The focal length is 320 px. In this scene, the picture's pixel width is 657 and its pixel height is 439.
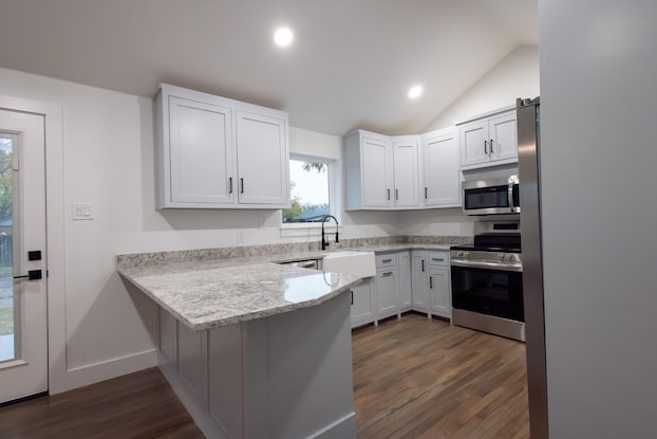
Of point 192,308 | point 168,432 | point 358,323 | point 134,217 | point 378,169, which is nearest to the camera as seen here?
point 192,308

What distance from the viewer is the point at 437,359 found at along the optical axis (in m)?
2.64

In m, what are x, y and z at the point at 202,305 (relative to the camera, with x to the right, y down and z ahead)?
(-0.46, 0.31, 1.15)

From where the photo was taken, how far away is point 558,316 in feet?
3.30

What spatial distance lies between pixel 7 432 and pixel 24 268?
100cm

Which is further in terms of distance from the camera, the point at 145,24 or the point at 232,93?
the point at 232,93

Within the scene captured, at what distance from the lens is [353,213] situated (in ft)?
13.8

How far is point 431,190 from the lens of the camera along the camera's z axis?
403cm

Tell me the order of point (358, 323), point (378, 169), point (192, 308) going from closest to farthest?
point (192, 308)
point (358, 323)
point (378, 169)

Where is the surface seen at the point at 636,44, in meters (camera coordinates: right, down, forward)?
(0.81, -0.46, 0.83)

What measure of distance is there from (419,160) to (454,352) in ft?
7.78

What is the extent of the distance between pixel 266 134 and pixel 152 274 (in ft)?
5.27

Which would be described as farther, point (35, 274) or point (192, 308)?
point (35, 274)

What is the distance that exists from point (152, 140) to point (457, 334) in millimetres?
3386

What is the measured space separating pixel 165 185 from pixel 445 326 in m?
3.06

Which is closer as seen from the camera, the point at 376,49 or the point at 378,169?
the point at 376,49

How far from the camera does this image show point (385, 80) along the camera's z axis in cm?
349

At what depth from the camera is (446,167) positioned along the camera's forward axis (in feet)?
12.7

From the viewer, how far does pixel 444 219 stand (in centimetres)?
423

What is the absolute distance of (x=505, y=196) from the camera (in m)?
3.26

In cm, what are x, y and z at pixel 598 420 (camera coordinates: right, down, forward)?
(80, 59, 93)

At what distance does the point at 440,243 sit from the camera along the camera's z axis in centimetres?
423

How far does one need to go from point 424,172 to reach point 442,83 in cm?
109
